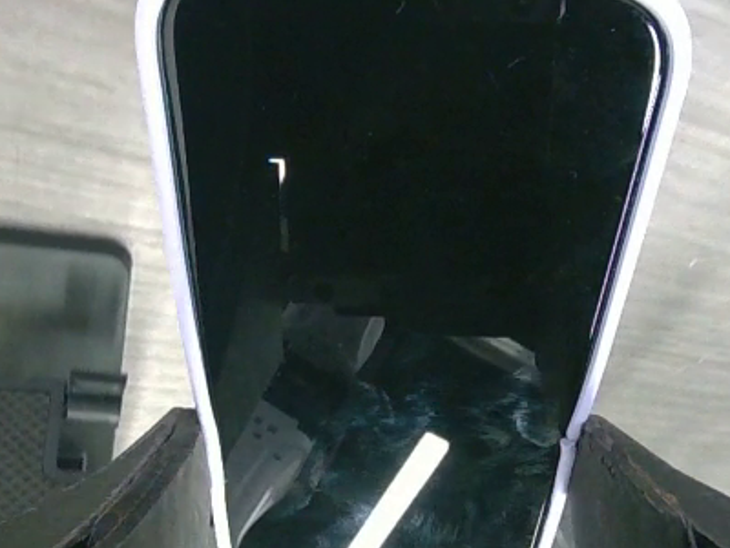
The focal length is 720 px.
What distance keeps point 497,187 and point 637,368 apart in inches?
10.14

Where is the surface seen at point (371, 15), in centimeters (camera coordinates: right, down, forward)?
(0.1, -3.3, 9.5)

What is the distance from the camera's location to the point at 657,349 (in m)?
0.328

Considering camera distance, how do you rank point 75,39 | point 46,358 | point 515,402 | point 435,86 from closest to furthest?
point 435,86, point 515,402, point 75,39, point 46,358

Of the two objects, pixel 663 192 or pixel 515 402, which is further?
pixel 663 192

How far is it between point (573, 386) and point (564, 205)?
0.037 meters

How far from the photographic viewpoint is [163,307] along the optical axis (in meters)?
0.258

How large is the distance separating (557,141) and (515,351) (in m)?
0.039

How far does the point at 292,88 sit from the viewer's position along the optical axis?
0.101 m

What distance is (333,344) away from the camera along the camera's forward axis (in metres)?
0.126

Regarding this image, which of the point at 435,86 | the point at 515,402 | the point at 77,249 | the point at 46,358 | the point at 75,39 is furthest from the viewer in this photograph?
the point at 46,358

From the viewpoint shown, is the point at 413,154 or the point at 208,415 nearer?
the point at 413,154

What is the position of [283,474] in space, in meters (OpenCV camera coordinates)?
(-0.017, 0.041, 0.145)

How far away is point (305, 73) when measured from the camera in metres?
0.100

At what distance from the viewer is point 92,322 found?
246 mm

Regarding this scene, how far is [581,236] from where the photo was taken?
111mm

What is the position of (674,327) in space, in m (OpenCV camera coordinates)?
(0.143, 0.025, 0.320)

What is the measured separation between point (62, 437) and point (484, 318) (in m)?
0.153

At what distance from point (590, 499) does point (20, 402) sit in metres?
0.169

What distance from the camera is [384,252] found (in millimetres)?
115

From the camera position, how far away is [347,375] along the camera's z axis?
130 millimetres

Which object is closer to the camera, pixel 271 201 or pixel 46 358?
pixel 271 201

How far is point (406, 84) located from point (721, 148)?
0.207m
